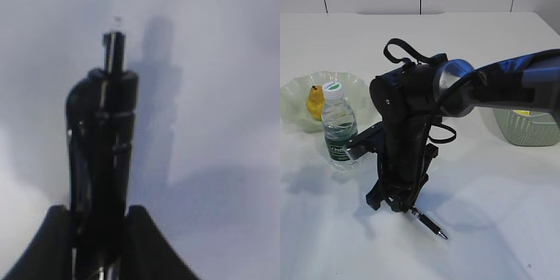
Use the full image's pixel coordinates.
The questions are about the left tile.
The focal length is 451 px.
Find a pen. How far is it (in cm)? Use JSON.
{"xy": [101, 133], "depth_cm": 9.8}
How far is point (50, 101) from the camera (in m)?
0.118
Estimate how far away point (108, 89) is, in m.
0.095
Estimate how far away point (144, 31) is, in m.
0.111
